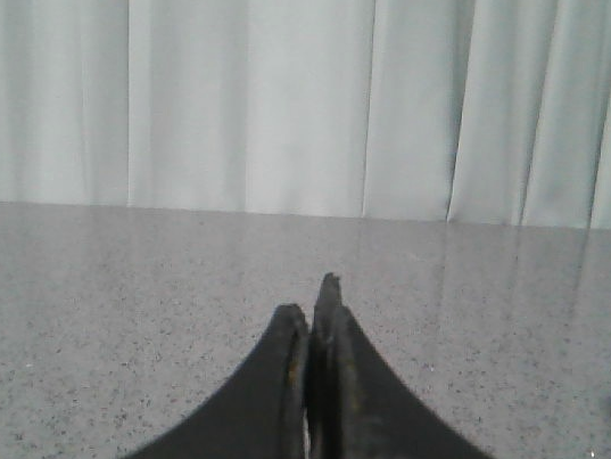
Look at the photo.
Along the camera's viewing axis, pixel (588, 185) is 0.763m out.
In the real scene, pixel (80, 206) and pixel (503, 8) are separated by 0.602m, point to point.
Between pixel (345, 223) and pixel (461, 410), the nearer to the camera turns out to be pixel (461, 410).
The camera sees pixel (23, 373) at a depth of 0.348m.
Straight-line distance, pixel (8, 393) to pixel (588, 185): 0.726m.
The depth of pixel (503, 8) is 0.681m.
